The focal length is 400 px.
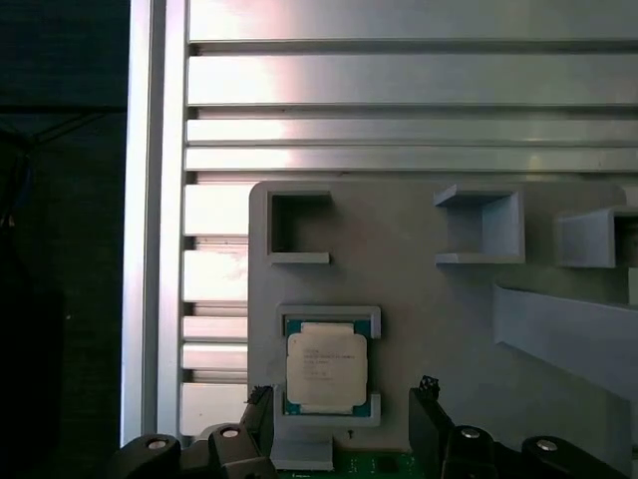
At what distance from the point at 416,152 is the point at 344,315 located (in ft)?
0.347

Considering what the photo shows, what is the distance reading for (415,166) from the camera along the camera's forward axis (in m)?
0.236

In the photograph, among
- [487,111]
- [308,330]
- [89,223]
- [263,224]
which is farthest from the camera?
[89,223]

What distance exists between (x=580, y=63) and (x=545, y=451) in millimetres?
231

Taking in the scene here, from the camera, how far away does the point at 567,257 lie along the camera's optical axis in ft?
0.712

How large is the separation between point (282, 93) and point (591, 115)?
186mm

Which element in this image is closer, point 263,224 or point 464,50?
point 263,224

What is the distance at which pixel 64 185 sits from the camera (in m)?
1.116

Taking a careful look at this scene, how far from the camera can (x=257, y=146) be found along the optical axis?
241 mm

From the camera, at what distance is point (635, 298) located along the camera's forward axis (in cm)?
22.9

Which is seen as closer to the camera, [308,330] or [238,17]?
[308,330]

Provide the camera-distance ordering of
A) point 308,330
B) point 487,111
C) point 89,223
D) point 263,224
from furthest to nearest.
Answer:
point 89,223, point 487,111, point 308,330, point 263,224

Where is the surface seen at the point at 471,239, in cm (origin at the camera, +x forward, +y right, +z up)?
(22.7, 8.8, 0.3)

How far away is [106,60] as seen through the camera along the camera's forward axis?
1.121 metres

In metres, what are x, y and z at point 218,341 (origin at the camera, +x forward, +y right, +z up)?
(0.239, -0.060, -0.058)

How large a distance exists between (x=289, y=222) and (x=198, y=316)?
0.080m

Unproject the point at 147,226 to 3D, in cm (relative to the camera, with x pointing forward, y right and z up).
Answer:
(24.1, -10.5, 1.2)

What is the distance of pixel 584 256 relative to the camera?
203 millimetres

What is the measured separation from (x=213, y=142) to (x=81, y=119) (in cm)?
97.3

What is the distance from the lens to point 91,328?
1096 millimetres

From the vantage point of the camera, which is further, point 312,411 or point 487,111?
point 487,111

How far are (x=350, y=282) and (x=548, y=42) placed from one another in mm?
187

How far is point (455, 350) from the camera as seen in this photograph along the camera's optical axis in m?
0.226
